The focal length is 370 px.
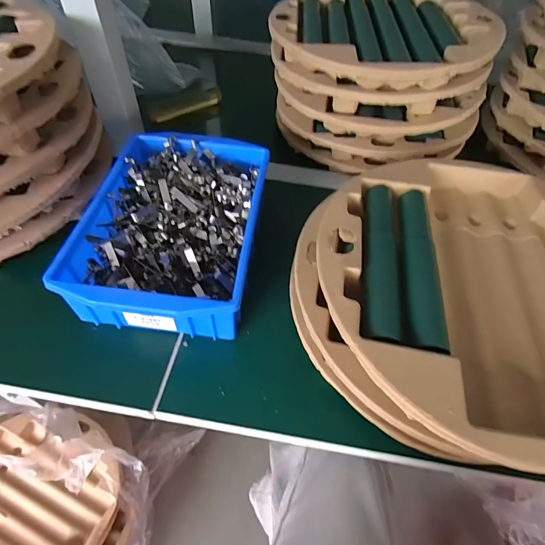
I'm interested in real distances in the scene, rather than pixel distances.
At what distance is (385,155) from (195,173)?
263mm

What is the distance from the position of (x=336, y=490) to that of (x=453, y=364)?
215mm

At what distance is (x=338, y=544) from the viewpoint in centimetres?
36.6

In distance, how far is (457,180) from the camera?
0.419 meters

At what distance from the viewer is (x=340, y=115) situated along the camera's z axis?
0.498m

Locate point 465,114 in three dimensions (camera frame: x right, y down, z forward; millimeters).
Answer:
(267, -218, 503)

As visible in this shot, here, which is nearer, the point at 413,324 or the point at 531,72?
the point at 413,324

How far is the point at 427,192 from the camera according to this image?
387 mm

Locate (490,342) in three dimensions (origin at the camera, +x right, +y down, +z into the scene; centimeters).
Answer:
(17.9, 5.7, 30.3)

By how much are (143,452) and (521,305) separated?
0.883m

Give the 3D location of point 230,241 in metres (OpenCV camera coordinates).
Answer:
(-0.047, -0.036, 0.418)

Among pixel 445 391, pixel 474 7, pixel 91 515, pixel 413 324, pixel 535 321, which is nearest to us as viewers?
pixel 445 391

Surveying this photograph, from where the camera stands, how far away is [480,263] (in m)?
0.353

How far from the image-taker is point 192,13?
768mm

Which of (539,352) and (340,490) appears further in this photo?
(340,490)

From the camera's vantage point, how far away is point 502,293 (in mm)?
331

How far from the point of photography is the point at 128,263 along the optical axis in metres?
0.391

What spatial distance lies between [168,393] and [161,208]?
19.8 centimetres

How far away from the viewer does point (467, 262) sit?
0.354m

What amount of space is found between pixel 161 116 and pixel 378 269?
1.651 ft

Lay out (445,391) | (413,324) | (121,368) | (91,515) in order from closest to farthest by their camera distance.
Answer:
(445,391), (413,324), (121,368), (91,515)

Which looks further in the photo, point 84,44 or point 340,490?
point 84,44

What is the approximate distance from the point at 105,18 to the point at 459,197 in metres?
0.450
